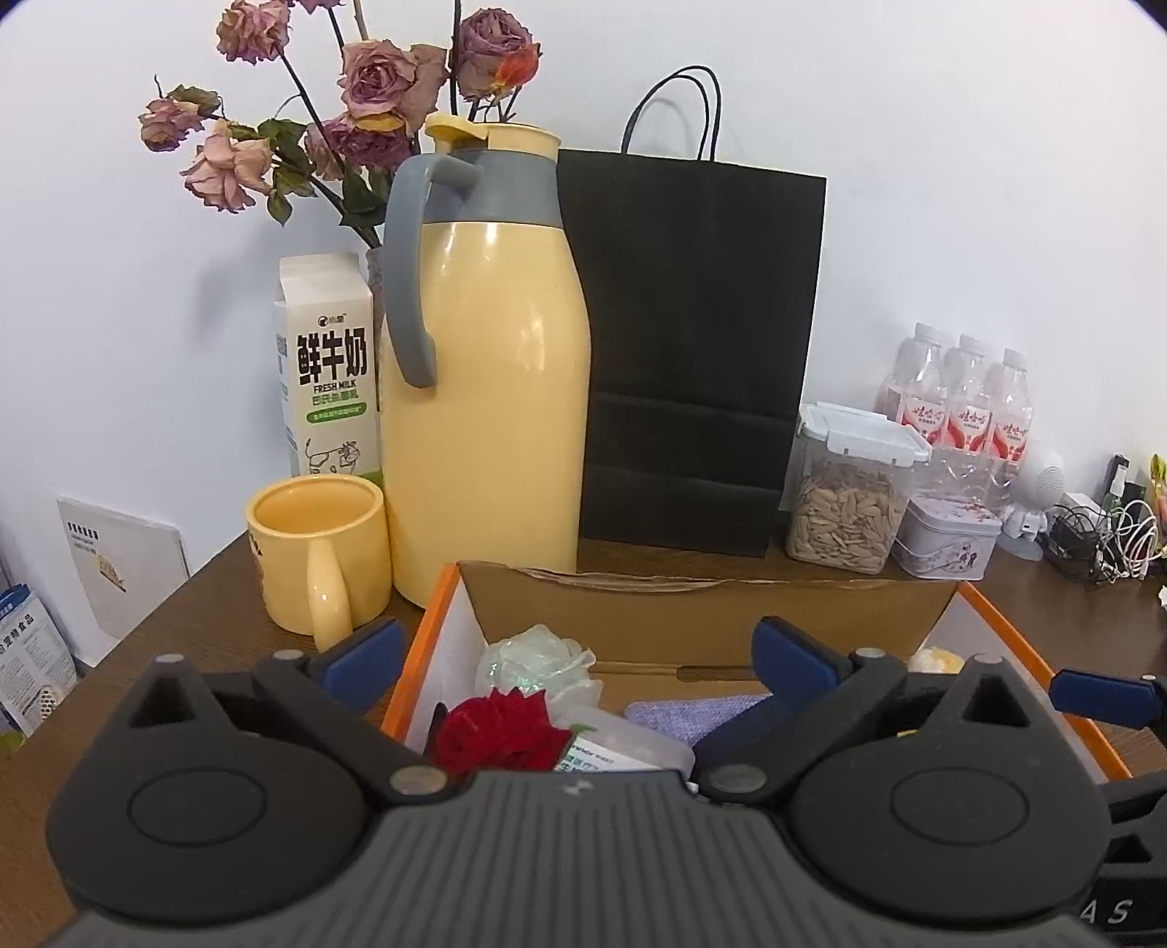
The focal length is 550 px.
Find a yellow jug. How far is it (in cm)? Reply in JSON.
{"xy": [488, 340], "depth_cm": 28.9}
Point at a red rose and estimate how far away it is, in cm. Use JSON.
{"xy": [496, 732], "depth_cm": 18.1}
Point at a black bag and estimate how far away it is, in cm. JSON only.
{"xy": [694, 258], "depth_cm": 39.1}
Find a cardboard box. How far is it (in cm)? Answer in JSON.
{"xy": [662, 636], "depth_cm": 30.5}
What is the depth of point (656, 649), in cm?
30.9
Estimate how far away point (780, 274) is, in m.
0.38
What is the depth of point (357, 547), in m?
0.31
